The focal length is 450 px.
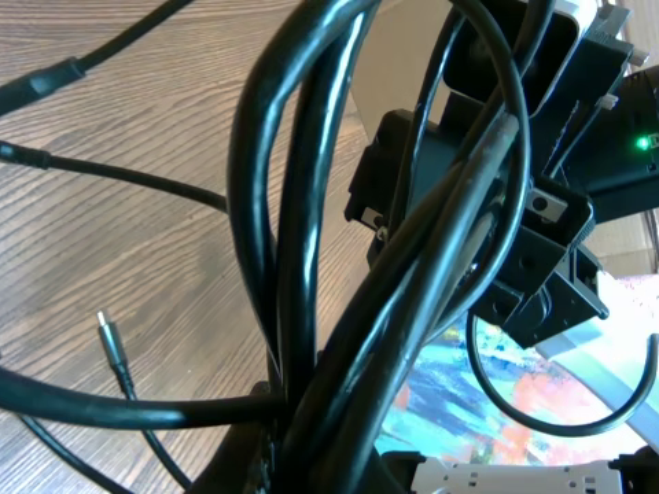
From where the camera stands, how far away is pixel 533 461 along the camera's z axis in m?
1.140

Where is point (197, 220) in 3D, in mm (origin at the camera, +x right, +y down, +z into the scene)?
(-152, -31, 504)

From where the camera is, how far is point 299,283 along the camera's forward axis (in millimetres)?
77

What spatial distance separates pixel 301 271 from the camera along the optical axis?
0.076 metres

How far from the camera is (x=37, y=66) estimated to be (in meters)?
0.377

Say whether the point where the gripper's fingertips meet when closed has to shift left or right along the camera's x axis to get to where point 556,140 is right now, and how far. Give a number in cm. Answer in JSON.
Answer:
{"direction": "right", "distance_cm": 10.3}

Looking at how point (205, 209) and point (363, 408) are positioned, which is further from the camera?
point (205, 209)

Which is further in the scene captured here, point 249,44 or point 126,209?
point 249,44

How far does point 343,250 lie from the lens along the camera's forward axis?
2.524ft

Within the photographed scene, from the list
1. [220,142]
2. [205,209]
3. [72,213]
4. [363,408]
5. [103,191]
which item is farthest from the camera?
[220,142]

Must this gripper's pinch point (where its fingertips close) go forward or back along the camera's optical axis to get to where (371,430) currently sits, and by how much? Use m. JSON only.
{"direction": "back", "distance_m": 0.026}

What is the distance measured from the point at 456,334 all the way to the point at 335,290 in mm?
485

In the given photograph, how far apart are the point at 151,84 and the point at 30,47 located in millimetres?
124

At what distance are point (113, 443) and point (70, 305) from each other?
0.421 feet

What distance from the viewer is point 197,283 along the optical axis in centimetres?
49.0

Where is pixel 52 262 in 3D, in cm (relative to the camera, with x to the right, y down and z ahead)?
(-23.3, 1.3, 36.2)

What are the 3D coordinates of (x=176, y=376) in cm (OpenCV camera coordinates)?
(-15.7, 13.3, 44.8)

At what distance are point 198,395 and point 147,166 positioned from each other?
9.80 inches

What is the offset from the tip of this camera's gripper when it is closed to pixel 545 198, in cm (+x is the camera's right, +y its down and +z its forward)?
(10.0, -5.5, 10.3)

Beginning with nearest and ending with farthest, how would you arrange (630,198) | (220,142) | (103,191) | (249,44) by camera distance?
(630,198)
(103,191)
(220,142)
(249,44)

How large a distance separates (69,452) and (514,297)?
1.170 ft

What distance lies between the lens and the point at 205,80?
0.551 meters

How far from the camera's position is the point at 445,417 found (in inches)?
47.48

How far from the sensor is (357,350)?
0.076 meters

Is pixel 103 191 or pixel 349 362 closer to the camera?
pixel 349 362

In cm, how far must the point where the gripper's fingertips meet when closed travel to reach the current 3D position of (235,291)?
45.6

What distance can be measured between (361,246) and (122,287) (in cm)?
48.5
